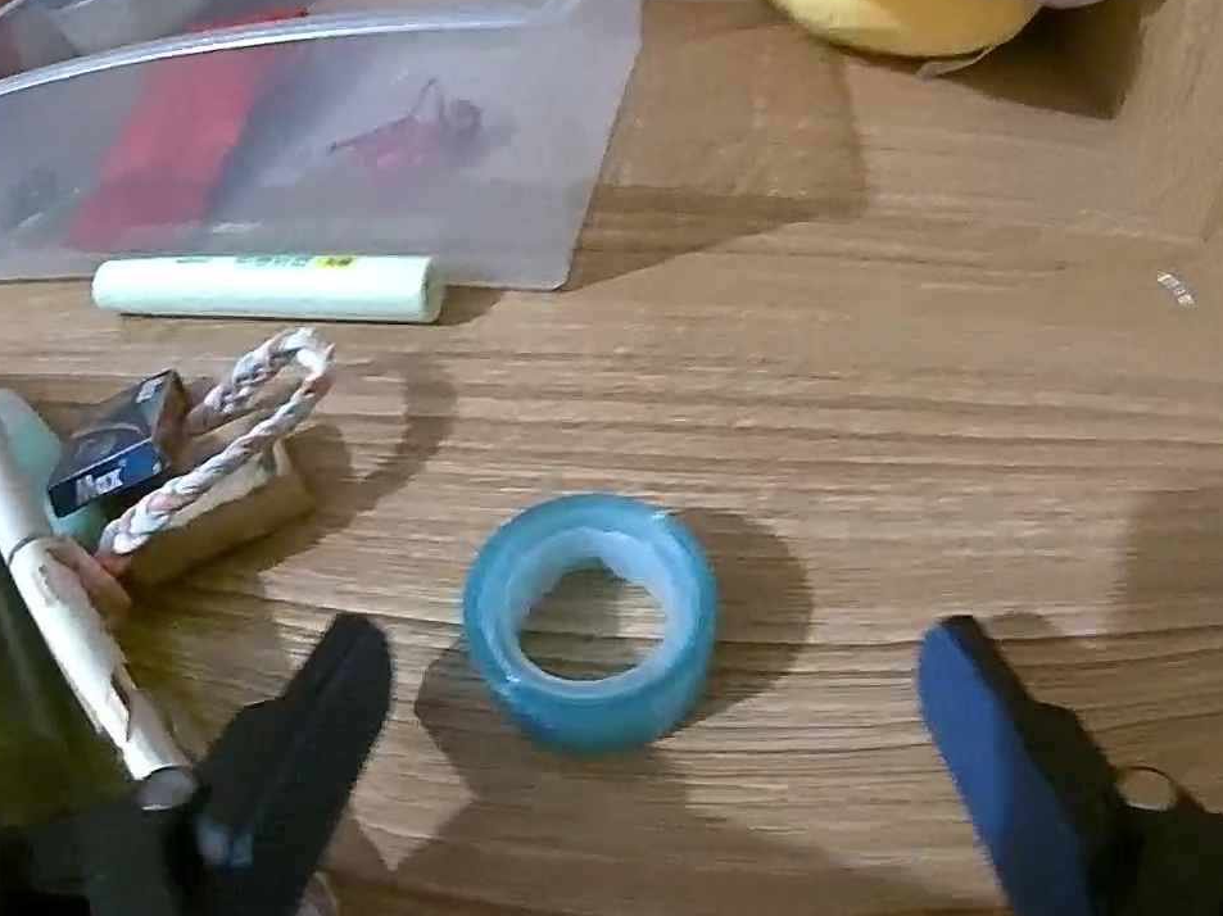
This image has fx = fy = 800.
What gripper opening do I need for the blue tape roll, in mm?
38
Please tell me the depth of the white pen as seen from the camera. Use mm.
107
